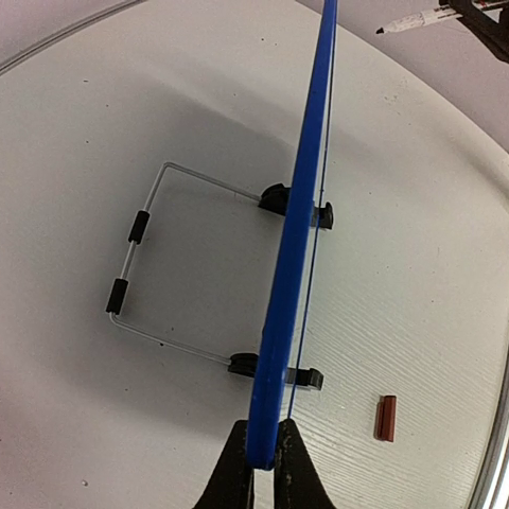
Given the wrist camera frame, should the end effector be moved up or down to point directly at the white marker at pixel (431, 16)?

up

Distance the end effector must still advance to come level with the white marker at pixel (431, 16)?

169 mm

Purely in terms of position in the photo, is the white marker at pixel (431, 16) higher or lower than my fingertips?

higher

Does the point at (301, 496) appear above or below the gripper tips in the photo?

below

